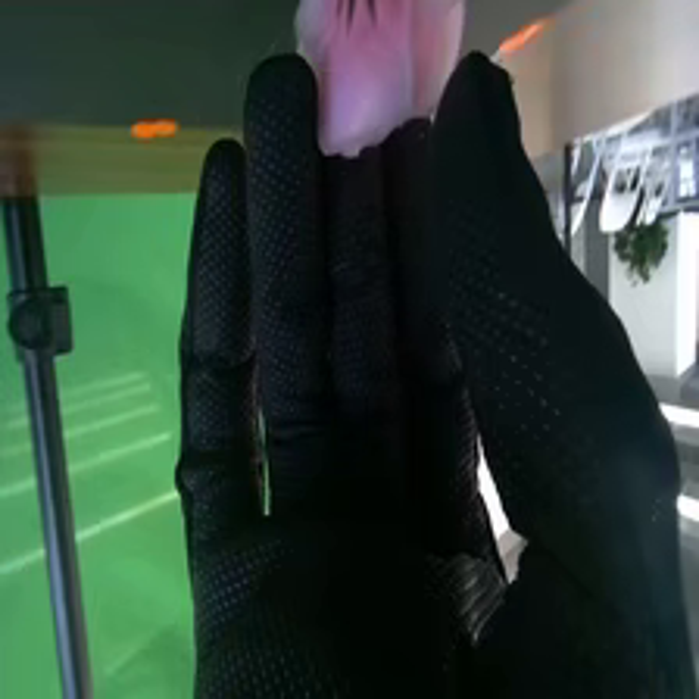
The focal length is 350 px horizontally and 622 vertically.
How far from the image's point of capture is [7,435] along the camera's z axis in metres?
0.909

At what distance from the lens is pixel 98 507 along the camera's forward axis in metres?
1.031

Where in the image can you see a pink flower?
(376, 70)

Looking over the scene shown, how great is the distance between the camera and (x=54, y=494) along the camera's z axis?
0.291m

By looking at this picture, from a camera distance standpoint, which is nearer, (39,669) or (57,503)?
(57,503)

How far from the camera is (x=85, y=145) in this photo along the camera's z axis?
0.205m

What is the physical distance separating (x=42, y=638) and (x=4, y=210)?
41.02 inches

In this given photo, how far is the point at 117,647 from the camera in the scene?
1.080 meters

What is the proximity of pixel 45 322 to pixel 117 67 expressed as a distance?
0.206 m

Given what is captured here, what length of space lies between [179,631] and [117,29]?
1.293 m

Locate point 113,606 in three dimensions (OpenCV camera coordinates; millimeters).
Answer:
(-730, 446, 1067)

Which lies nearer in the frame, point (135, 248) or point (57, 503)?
point (57, 503)

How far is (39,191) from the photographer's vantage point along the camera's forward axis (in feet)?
0.882

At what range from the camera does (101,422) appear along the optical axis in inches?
40.32

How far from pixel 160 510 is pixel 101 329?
356mm

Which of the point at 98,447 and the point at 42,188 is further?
the point at 98,447

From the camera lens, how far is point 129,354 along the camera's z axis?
3.433 feet

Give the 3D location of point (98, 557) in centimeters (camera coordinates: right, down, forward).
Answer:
(-75.7, 35.1, 103.8)
